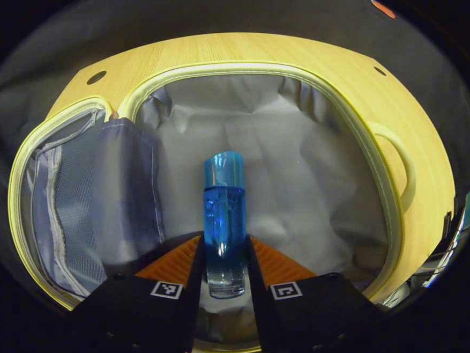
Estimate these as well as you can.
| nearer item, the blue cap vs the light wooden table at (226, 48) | blue cap |
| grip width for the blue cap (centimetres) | 3 |
